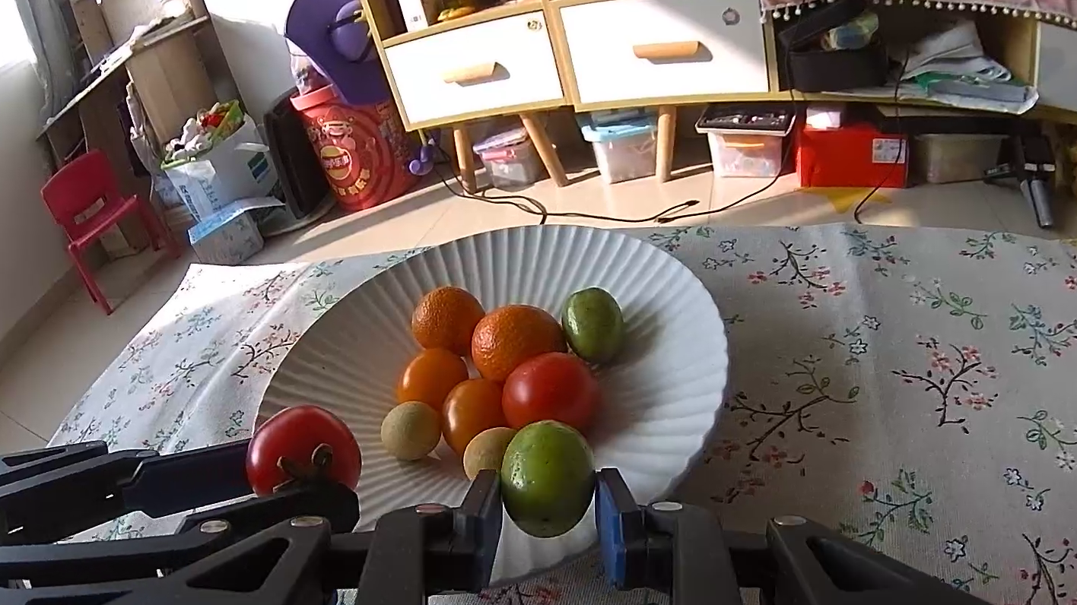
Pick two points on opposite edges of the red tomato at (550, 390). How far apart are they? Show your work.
Physical size ≈ 3.6 cm
Edge pixels: (503, 389), (599, 393)
Apparent size = sqrt((599 - 503)^2 + (393 - 389)^2) = 96 px
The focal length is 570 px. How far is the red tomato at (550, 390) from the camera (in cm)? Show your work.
Distance from the camera = focal length * physical size / apparent size = 570 * 3.6 / 96 = 21.4 cm
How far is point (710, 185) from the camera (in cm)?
102.3
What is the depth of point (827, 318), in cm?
24.4
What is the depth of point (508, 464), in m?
0.13
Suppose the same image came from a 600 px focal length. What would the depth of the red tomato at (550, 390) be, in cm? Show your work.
Distance from the camera = focal length * physical size / apparent size = 600 * 3.6 / 96 = 22.5 cm
